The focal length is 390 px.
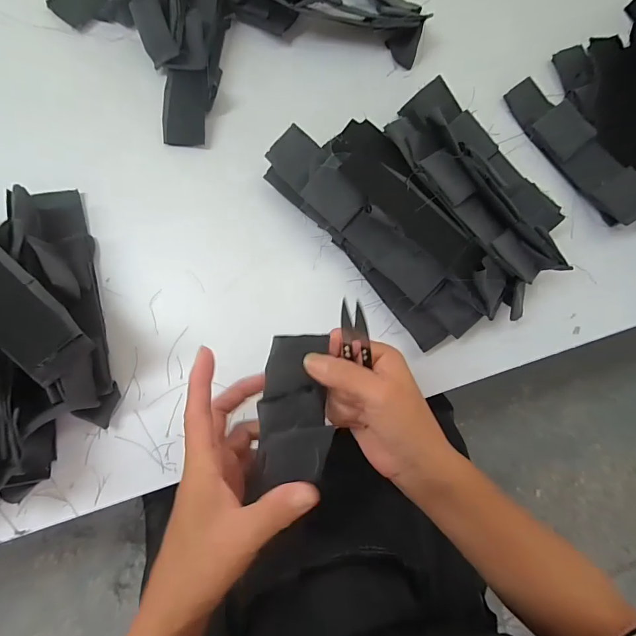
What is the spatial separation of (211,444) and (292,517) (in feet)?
0.214

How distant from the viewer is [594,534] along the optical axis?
3.836 feet

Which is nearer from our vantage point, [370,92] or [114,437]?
[114,437]

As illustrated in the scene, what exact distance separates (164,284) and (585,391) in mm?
1325

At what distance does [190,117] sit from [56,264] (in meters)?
0.191

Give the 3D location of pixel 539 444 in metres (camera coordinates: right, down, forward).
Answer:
(0.721, 0.411, 1.256)

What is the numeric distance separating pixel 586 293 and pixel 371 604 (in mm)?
376

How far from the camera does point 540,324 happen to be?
415 millimetres

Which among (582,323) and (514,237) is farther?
(582,323)

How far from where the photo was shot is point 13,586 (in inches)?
41.43

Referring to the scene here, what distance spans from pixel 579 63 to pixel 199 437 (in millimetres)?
580

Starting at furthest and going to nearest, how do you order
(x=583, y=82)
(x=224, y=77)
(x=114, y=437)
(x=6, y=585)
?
(x=6, y=585), (x=583, y=82), (x=224, y=77), (x=114, y=437)

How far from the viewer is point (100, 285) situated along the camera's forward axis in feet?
1.215

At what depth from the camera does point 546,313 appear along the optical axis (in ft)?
1.372

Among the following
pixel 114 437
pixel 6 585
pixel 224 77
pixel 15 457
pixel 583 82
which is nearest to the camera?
pixel 15 457

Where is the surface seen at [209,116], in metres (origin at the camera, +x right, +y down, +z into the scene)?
(-0.114, -0.211, 0.404)

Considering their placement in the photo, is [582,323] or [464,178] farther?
[582,323]

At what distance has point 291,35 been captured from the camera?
0.425 m

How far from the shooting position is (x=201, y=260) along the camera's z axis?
0.387 metres

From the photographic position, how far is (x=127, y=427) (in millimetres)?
359

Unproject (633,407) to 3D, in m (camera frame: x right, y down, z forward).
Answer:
(0.948, 0.270, 1.163)

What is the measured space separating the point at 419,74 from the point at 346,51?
0.086 meters

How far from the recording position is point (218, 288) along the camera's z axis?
1.263ft
